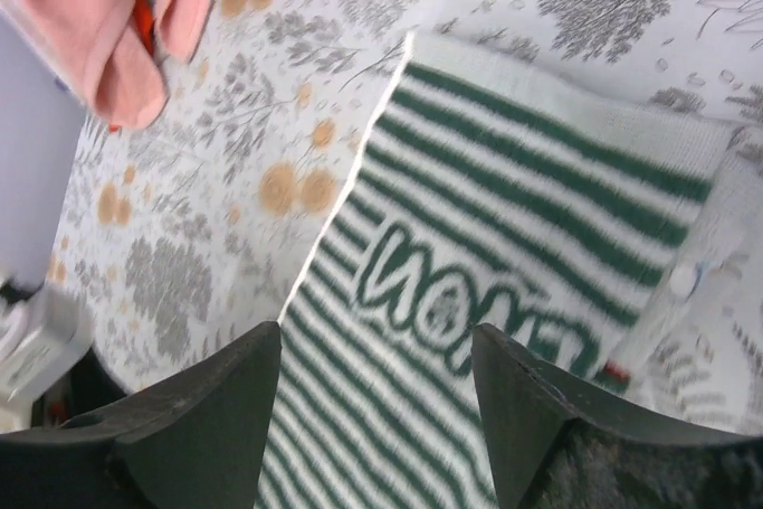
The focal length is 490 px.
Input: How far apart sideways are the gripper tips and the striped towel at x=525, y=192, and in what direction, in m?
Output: right by 0.072 m
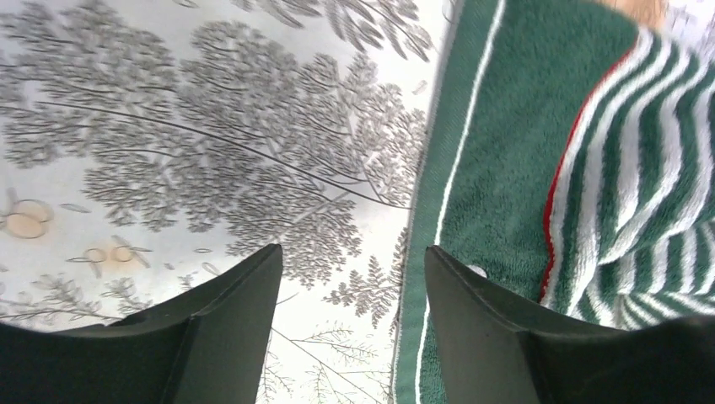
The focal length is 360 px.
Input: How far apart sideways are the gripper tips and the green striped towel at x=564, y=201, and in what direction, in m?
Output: right by 0.113 m
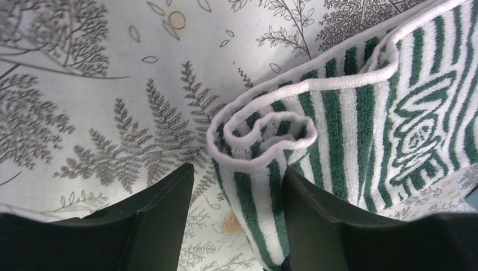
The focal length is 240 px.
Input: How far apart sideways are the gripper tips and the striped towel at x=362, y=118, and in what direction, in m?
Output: right by 0.075 m
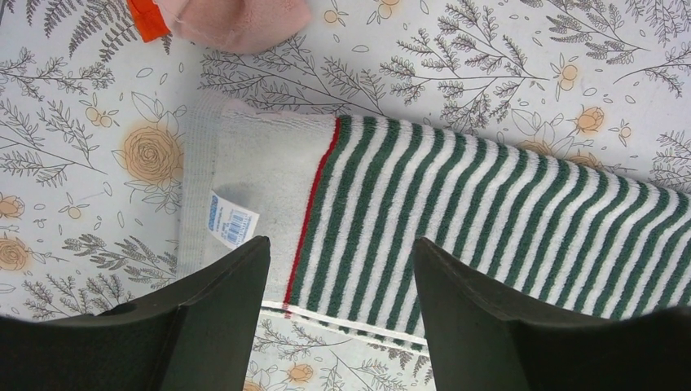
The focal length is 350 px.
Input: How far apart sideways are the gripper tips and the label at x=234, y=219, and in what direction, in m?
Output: left by 0.083 m
